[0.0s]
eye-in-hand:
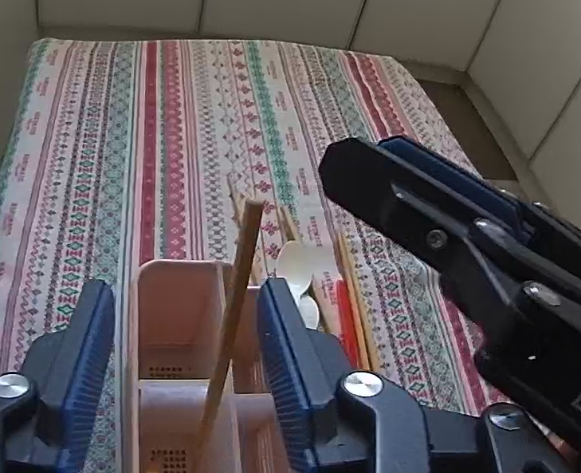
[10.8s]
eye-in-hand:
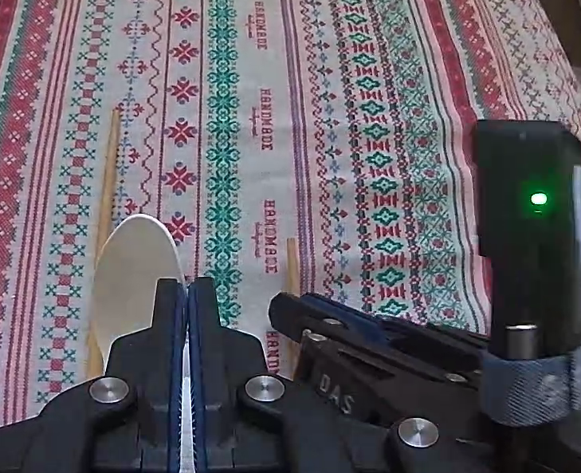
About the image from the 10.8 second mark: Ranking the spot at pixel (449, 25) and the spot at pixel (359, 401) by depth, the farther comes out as the spot at pixel (449, 25).
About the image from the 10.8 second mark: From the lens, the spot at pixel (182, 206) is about 25.4 centimeters away.
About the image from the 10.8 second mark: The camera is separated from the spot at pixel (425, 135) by 29.4 centimeters.
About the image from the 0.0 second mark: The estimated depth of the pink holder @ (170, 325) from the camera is 32.7 centimeters.
